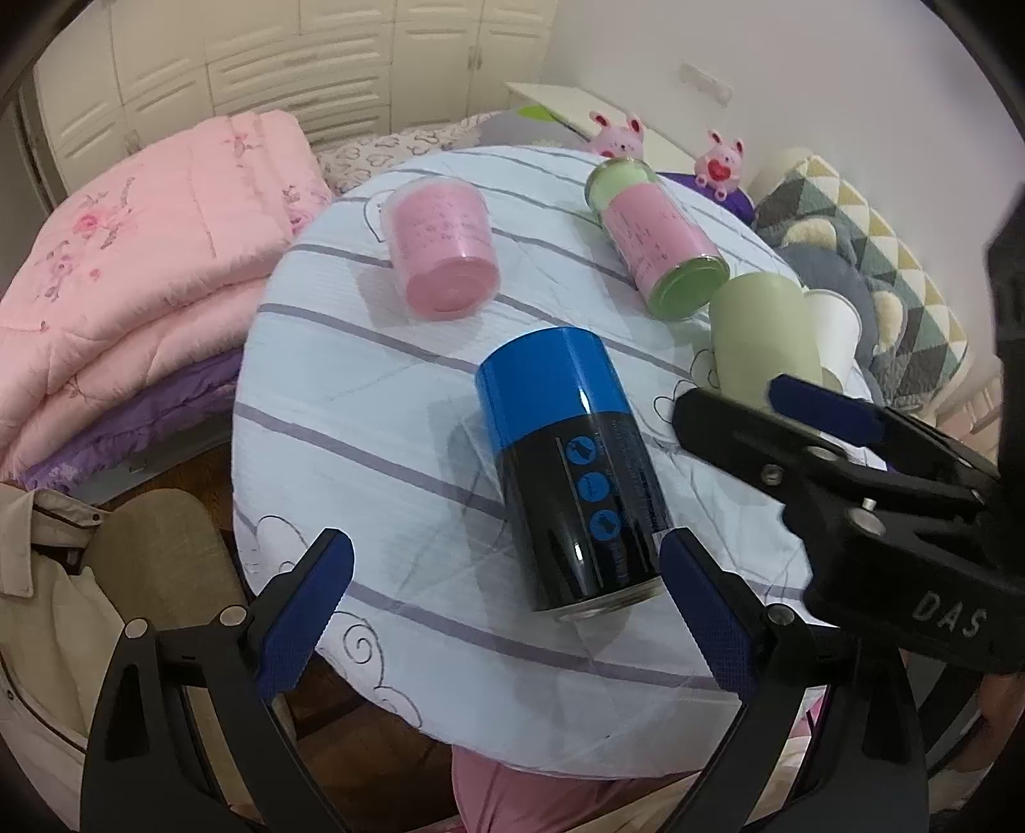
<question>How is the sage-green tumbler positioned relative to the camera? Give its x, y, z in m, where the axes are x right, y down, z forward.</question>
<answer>[0.154, -0.049, 0.195]</answer>
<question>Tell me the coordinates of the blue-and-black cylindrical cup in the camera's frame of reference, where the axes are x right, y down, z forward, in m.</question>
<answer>[0.023, 0.018, 0.133]</answer>
